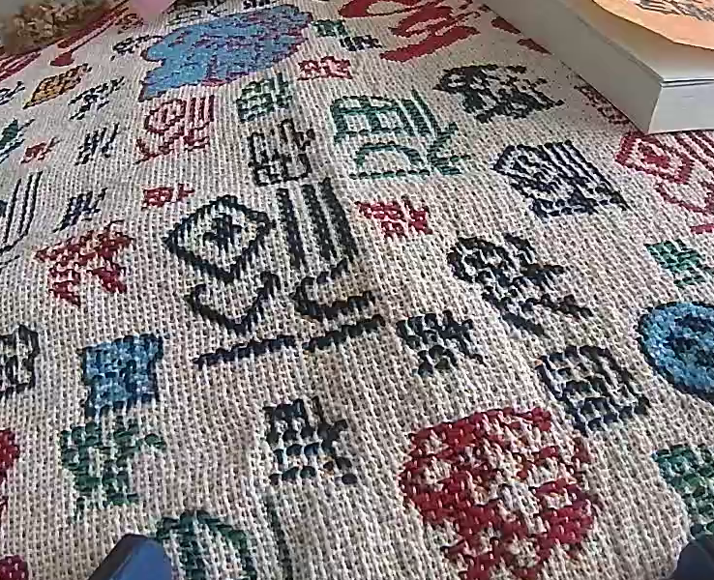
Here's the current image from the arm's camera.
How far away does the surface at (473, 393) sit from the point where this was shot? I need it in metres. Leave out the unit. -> 0.128
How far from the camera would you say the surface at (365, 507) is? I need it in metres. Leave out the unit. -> 0.112
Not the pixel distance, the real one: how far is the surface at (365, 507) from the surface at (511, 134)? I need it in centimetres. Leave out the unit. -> 14.0
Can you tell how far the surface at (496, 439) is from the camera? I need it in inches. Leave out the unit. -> 4.7
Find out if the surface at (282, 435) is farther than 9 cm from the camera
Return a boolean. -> True
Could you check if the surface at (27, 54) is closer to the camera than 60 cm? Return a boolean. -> True
